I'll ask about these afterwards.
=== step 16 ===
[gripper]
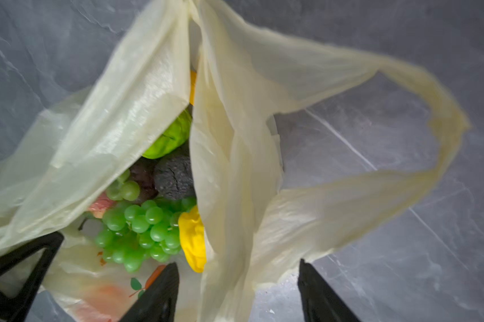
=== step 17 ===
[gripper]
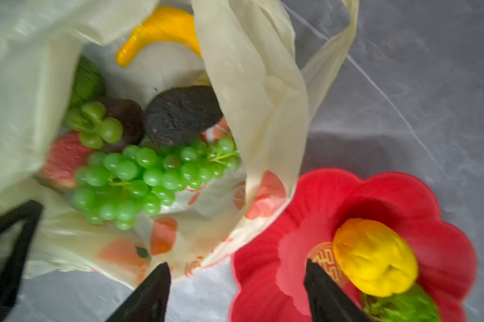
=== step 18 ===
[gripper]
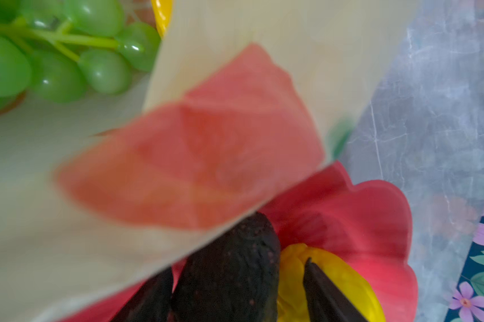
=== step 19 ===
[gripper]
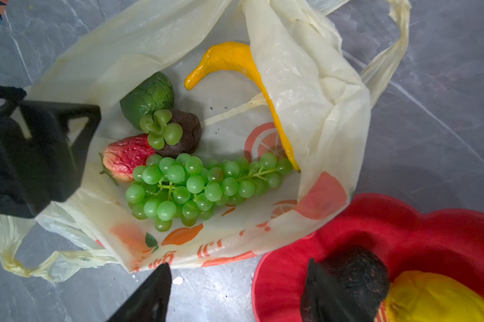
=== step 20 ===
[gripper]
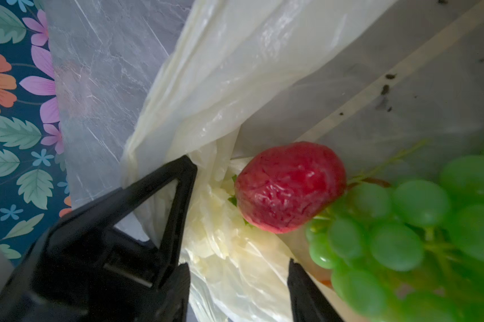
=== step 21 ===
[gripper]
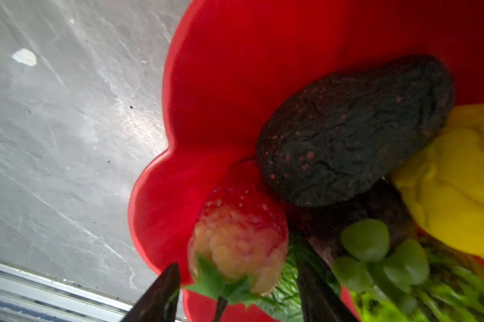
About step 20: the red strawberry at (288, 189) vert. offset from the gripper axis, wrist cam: Up: 3.1 cm
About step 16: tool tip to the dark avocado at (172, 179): 12.6 cm
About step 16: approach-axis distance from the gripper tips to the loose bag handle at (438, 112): 12.1 cm
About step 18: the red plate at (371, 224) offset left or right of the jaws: Right: 9.3 cm
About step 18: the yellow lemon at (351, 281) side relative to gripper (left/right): Right
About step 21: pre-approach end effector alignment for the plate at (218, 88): Left: 0.7 cm, then up: 7.7 cm
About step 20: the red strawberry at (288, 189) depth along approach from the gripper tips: 2.3 cm
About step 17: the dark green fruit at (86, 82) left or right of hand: Left
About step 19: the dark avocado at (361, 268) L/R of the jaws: Right
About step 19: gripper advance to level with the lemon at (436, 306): 1.4 cm
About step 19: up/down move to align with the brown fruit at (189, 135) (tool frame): Up: 1.8 cm
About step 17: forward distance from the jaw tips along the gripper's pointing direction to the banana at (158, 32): 17.0 cm
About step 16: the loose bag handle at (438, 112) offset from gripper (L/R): Right: 19.6 cm
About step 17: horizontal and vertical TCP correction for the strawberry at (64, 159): Left: 16.7 cm, then up: 0.8 cm
